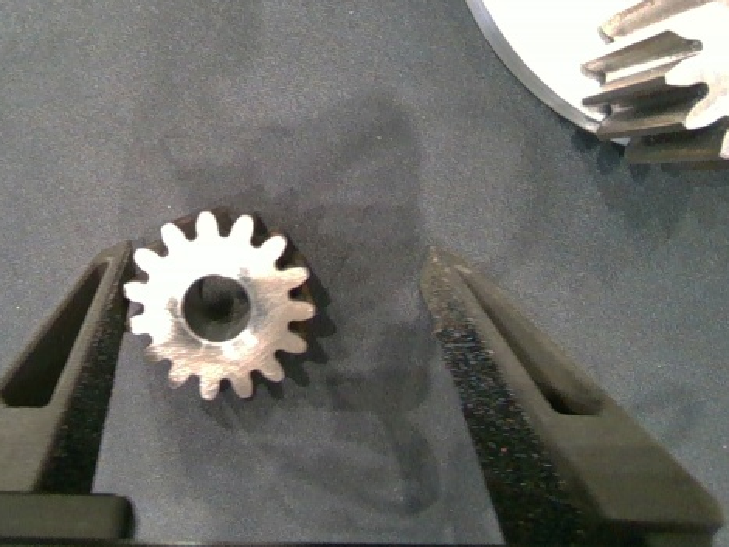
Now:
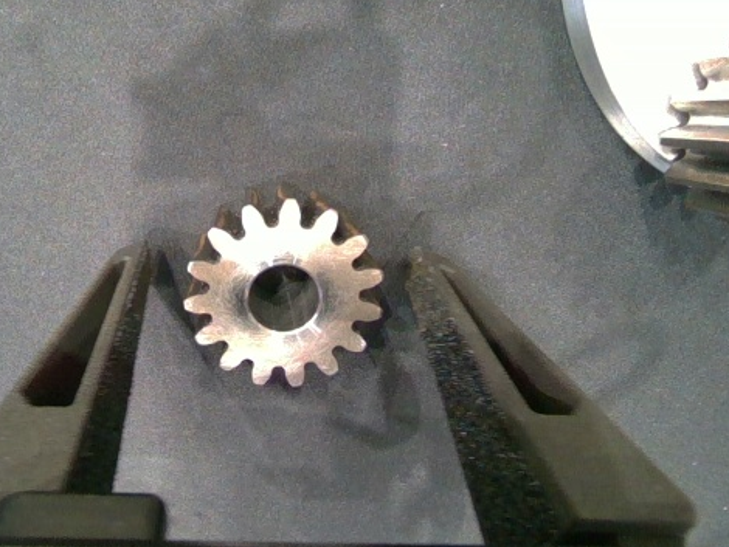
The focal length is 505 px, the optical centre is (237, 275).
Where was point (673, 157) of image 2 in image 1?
[602, 116]
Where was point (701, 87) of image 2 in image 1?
[609, 43]
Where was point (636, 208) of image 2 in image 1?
[585, 175]
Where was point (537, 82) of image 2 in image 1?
[457, 67]
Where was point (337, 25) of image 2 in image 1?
[258, 41]
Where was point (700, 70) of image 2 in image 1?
[604, 31]
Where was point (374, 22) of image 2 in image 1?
[292, 33]
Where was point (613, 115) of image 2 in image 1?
[536, 86]
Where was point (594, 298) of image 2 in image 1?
[565, 272]
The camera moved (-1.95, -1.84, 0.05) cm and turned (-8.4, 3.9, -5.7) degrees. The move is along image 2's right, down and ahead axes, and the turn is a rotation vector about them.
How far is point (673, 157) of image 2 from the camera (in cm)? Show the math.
Match in image 1: (602, 116)
Lens distortion: small
Corrected for the turn = (602, 116) rotated by (8.4, -3.9, 5.7) degrees = (587, 77)
Shift in x = 587 - 673 = -86 px
Pixels from centre = 587 - 237 = 350 px
Depth = (focal length × move right - pixels from centre × move ahead) / shift = (505 × (-1.95) - 350 × 0.05) / (-86) = (-984.75 - 17.5) / (-86) = -1002.25 / (-86) = 11.7 cm
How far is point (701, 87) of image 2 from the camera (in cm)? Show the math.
Match in image 1: (609, 43)
Lens distortion: small
Corrected for the turn = (609, 43) rotated by (8.4, -3.9, 5.7) degrees = (609, 0)
Shift in x = 609 - 701 = -92 px
Pixels from centre = 609 - 237 = 372 px
Depth = (focal length × move right - pixels from centre × move ahead) / shift = (505 × (-1.95) - 372 × 0.05) / (-92) = (-984.75 - 18.6) / (-92) = -1003.35 / (-92) = 10.9 cm
